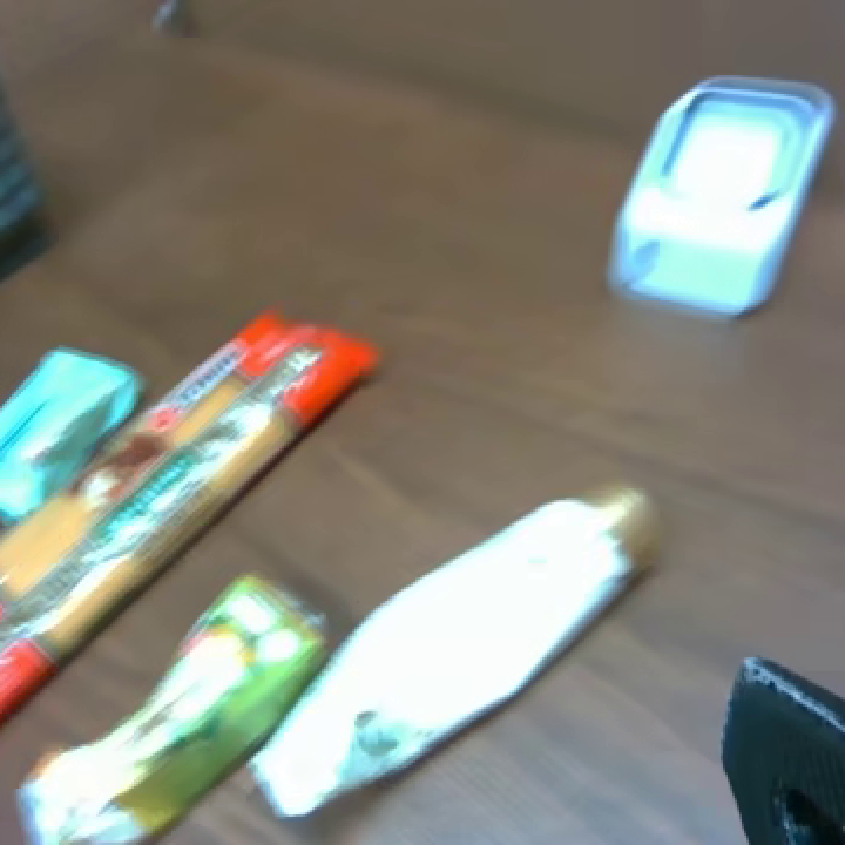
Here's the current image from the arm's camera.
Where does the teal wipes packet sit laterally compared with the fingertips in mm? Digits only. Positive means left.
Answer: 199
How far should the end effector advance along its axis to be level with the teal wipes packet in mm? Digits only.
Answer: 329
